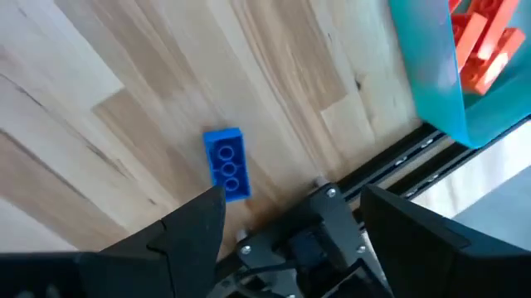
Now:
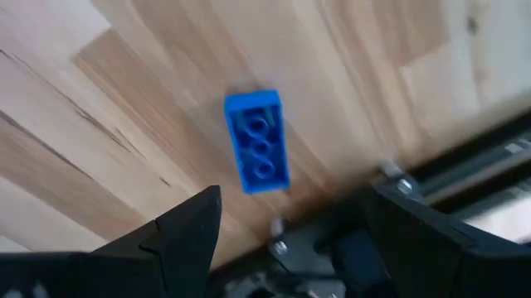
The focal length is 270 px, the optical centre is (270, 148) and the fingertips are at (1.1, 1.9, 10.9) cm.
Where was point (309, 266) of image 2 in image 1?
[268, 263]
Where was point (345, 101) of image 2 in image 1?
[286, 134]
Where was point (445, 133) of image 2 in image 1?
[356, 155]
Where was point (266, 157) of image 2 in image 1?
[233, 175]
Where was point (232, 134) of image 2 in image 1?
[209, 158]
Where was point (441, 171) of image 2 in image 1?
[356, 181]
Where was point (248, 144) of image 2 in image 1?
[220, 166]
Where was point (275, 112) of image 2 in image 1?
[238, 142]
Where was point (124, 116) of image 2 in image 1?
[126, 150]
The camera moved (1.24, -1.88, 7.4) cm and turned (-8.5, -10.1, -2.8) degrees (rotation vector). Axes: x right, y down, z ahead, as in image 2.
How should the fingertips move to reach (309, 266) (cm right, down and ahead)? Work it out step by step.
In image 1: (268, 263)
Lens distortion: small
Corrected for the turn = (268, 263) rotated by (8.5, 10.1, 2.8) degrees = (311, 220)
Disparity in y = 220 - 266 = -46 px
Pixels from centre = 220 - 148 = 72 px
Depth = (focal length × move down - pixels from centre × move ahead) / disparity = (270 × (-1.88) - 72 × 7.4) / (-46) = (-507.6 - 532.8) / (-46) = -1040.4 / (-46) = 22.6 cm
Right of the camera = (x - centre x) × depth / focal length = (309 - 270) × 22.6 / 270 = 3.3 cm
Down from the camera = (y - centre y) × depth / focal length = (266 - 148) × 22.6 / 270 = 9.9 cm
From the fingertips = (right, down, depth) - fingertips = (3.3, 9.9, 22.6) - (1.1, 1.9, 10.9) = (2.2, 8.0, 11.7) cm
Between the fingers? no
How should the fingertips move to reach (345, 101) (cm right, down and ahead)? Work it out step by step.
In image 1: (286, 134)
Lens distortion: small
Corrected for the turn = (286, 134) rotated by (8.5, 10.1, 2.8) degrees = (337, 94)
Disparity in x = 337 - 345 = -8 px, too small to triangulate
Depth by eye ≈ 18.8 cm
Right of the camera = (x - centre x) × depth / focal length = (345 - 270) × 18.8 / 270 = 5.2 cm
Down from the camera = (y - centre y) × depth / focal length = (101 - 148) × 18.8 / 270 = -3.3 cm
From the fingertips = (right, down, depth) - fingertips = (5.2, -3.3, 18.8) - (1.1, 1.9, 10.9) = (4.1, -5.2, 7.9) cm
Between the fingers? no
